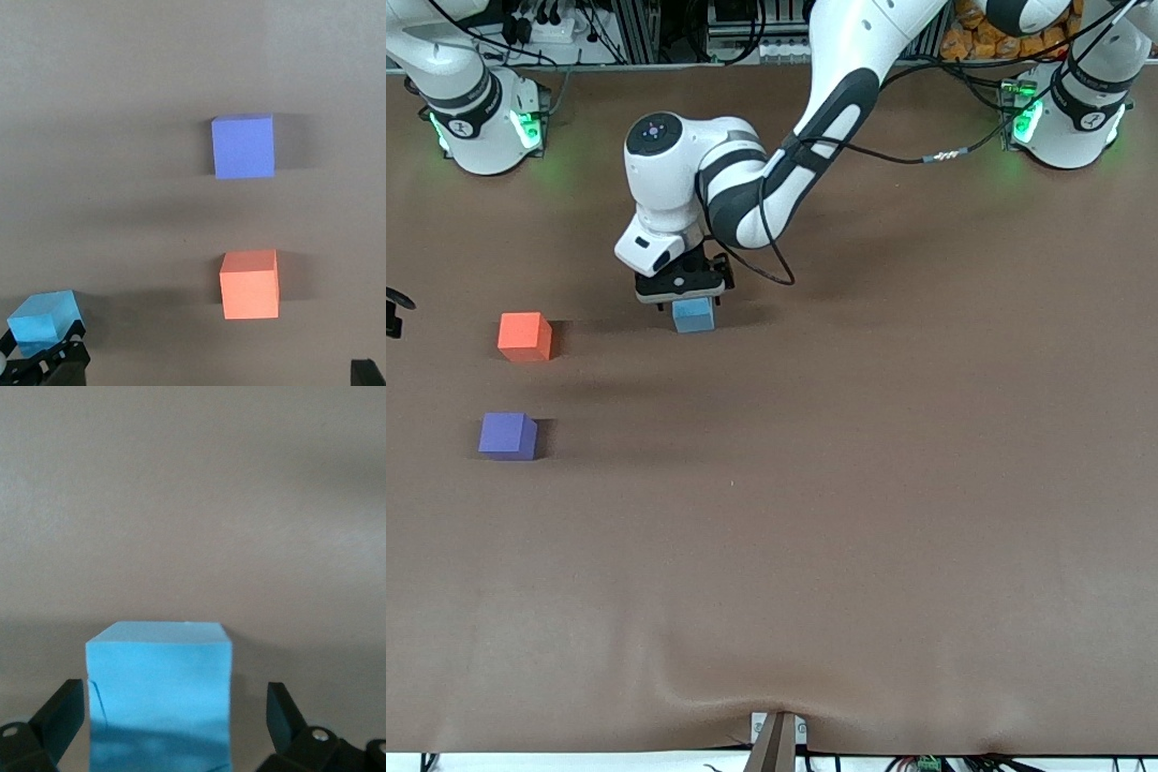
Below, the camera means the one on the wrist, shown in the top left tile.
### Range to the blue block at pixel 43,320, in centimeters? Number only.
53.4

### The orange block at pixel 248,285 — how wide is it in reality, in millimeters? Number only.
66

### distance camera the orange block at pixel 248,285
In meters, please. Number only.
0.507

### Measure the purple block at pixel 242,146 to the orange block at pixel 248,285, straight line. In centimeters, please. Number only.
15.9

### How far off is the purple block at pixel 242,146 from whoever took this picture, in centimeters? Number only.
45.6

